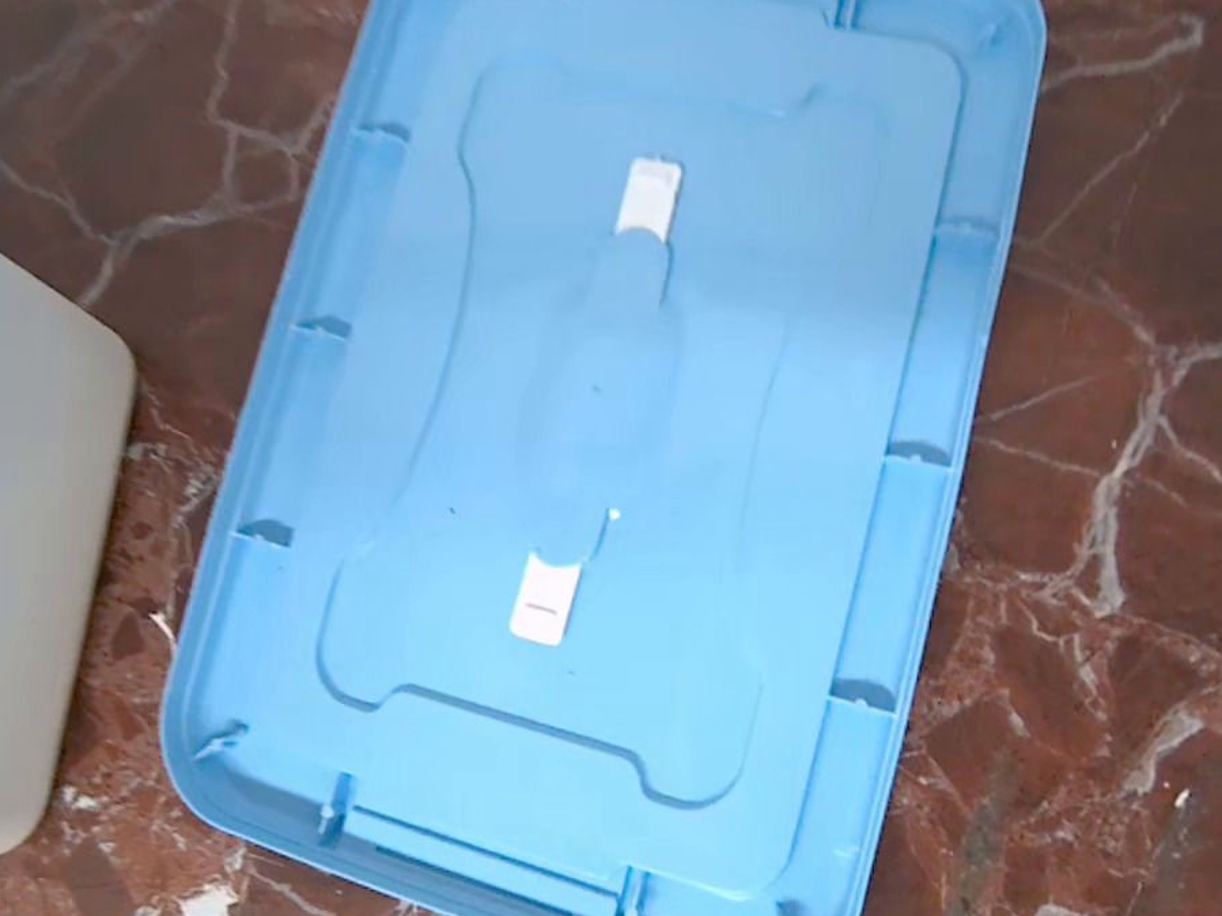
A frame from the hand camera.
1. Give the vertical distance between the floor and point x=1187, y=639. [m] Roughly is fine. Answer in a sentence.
Measured up from the floor, point x=1187, y=639 is at 0.00 metres.
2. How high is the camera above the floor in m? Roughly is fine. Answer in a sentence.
The lens's height over the floor is 0.31 metres.
